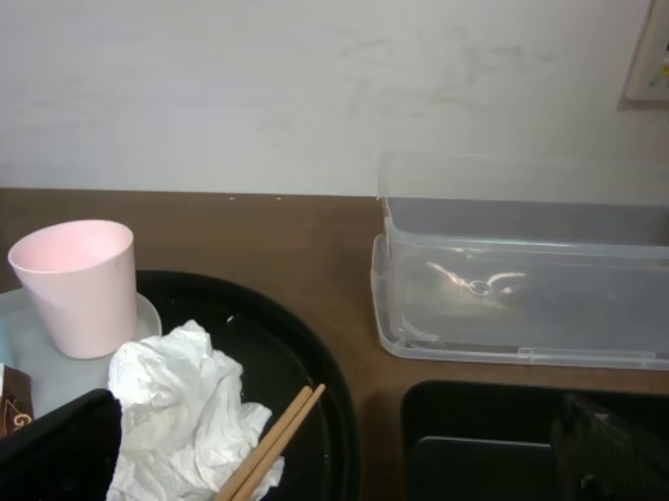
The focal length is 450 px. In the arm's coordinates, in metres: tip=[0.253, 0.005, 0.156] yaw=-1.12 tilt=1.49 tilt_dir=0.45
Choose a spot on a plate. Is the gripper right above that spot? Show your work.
Plate: at (149, 319)
Going straight down, the gripper lands: below the image
Gap right in the image: about -0.147 m
Gap up in the image: about 0.220 m
Image right, in the arm's axes = (cos(yaw), sin(yaw)) = (cos(-1.12), sin(-1.12)) = (0.436, -0.900)
Image up, in the arm's axes = (-sin(yaw), cos(yaw)) = (0.900, 0.436)
Move = gap right * image right + gap up * image up = -0.147 * (0.436, -0.900) + 0.220 * (0.900, 0.436) = (0.134, 0.228) m
New position = tip + move = (0.253, 0.005) + (0.134, 0.228) = (0.387, 0.233) m
Distance to move = sqrt(0.134^2 + 0.228^2) = 0.264 m
Lined up (within 0.02 m)? 0.264 >= 0.02, so no
